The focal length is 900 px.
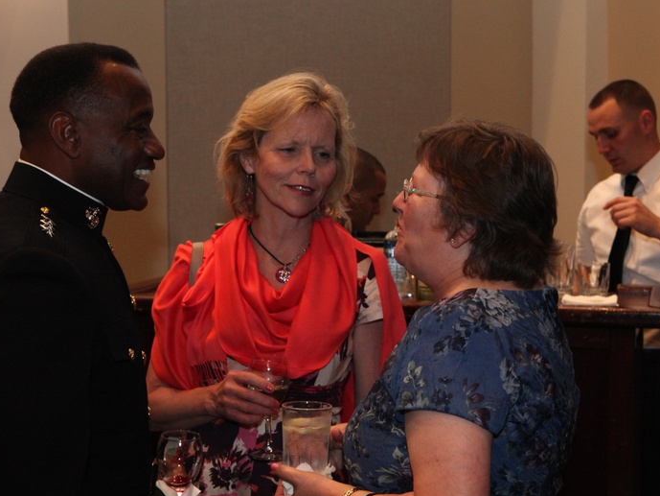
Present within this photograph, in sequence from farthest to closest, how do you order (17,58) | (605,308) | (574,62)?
(574,62), (17,58), (605,308)

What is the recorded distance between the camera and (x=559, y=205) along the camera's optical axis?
20.3ft

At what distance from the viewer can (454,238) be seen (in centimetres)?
171

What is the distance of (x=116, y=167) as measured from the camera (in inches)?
63.9

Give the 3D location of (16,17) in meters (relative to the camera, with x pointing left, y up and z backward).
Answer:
(1.77, 1.30, -5.15)

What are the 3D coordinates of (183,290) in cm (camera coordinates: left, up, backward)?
(41, -12, -250)

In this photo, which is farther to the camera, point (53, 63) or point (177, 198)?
point (177, 198)

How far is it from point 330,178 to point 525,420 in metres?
1.11

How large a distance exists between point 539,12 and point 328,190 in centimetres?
421

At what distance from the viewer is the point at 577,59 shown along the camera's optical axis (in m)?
6.07

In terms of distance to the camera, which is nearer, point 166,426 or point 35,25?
point 166,426

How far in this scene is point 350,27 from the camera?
592 centimetres

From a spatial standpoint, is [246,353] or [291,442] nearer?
[291,442]

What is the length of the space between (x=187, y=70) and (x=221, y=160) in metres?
3.19

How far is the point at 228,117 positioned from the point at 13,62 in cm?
129

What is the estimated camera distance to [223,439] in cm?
236

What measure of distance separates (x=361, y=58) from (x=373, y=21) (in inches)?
9.8

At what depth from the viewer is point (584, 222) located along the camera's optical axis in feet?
15.5

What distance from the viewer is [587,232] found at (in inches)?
185

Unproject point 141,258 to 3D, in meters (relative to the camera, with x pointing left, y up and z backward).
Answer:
(1.16, -0.07, -5.54)

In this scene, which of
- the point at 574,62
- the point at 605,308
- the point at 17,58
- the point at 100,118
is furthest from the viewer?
the point at 574,62

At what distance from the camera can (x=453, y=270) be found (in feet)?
5.66

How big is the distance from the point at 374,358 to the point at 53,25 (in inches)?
141
